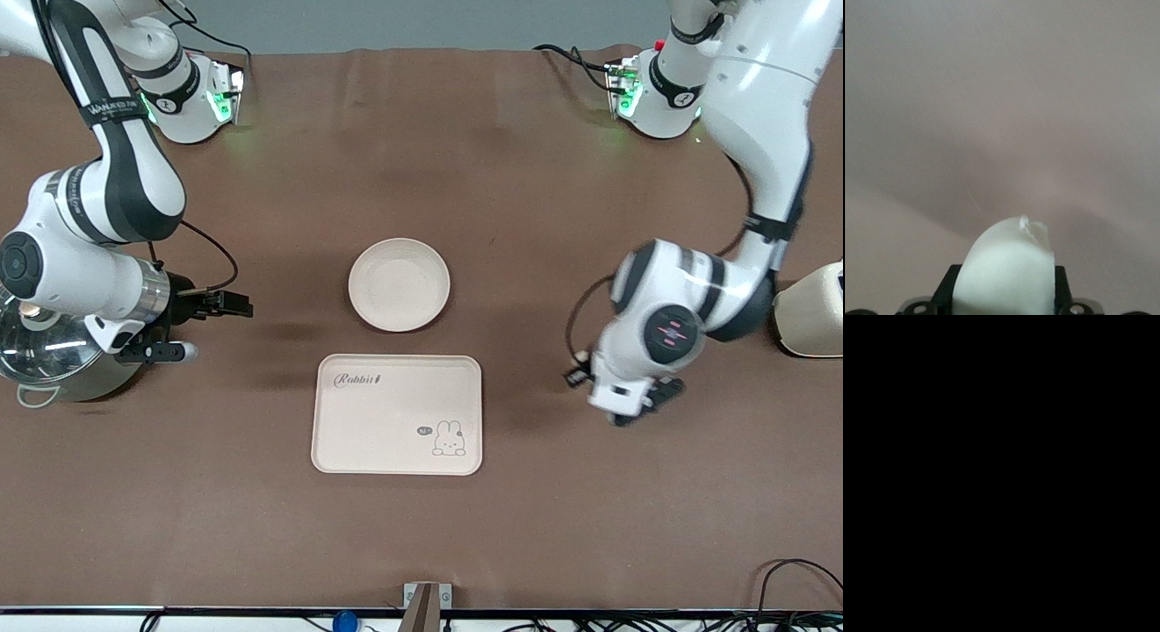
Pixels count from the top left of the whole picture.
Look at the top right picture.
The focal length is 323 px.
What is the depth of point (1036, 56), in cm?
19.6
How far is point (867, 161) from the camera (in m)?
0.22
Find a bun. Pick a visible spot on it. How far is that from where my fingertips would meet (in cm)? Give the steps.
Where the fingertips would meet: at (1006, 295), depth: about 16.4 cm
Bun: at (1005, 270), depth: about 13.1 cm
Ahead = object depth - fingertip depth = 13.1 - 16.4 = -3.3 cm
Right of the fingertips: about 0.2 cm
Down from the fingertips: about -2.3 cm
Total distance = sqrt(ahead^2 + right^2 + down^2) = sqrt((-3.3)^2 + 0.2^2 + (-2.3)^2) = 4.0 cm
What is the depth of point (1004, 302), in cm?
12.8
